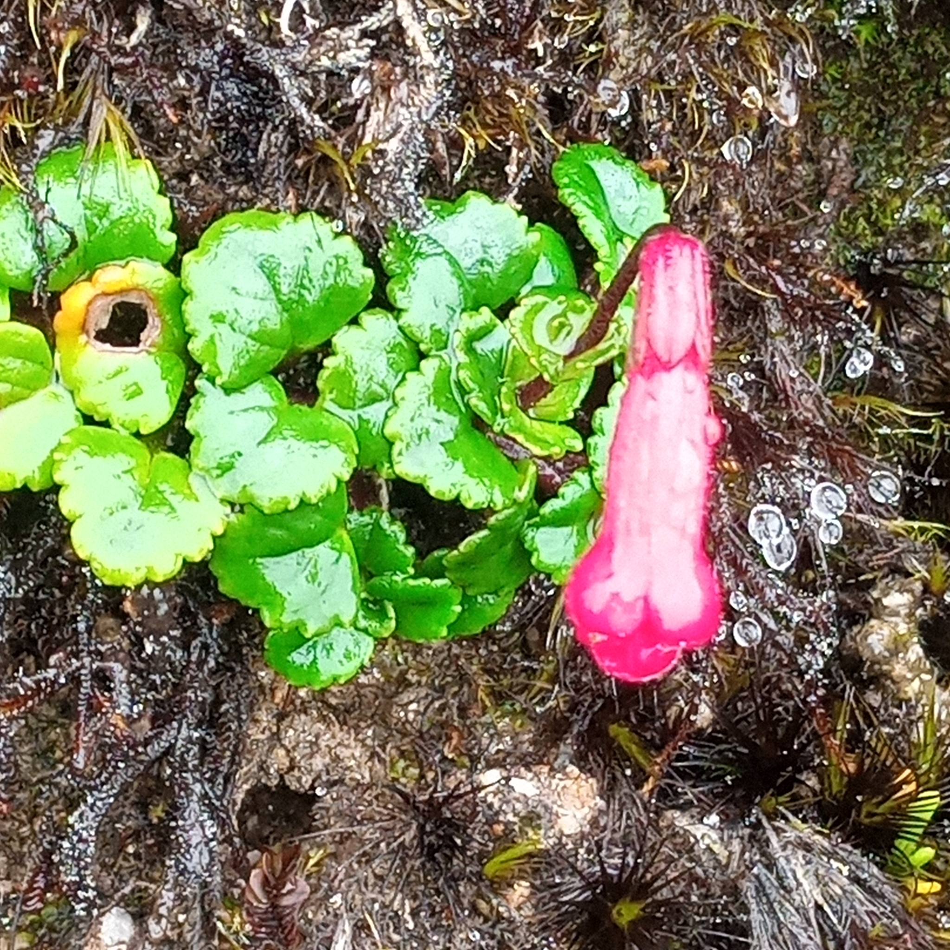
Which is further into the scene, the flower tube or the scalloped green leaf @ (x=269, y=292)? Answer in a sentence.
The scalloped green leaf is the more distant one.
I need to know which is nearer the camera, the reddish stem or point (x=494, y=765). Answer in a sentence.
The reddish stem is closer.
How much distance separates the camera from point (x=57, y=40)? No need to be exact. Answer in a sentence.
It's about 12 centimetres away.
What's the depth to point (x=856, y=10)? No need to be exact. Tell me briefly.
Approximately 14 centimetres.
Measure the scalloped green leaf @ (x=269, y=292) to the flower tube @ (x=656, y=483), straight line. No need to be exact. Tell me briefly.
Just about 4 centimetres.
